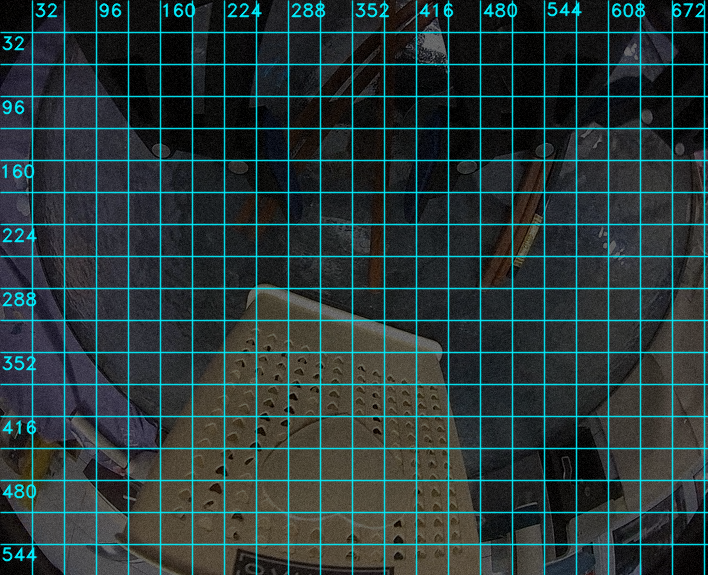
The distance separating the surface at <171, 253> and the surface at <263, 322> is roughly 88 mm.
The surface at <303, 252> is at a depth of 147 mm.
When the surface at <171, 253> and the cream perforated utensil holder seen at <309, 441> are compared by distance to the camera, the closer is the cream perforated utensil holder seen at <309, 441>.
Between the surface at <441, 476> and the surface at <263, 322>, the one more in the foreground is the surface at <441, 476>.
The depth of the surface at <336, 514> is 70 mm.
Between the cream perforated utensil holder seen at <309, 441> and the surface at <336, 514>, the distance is 31 mm.
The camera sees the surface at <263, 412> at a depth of 96 mm.
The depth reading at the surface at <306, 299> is 160 mm.
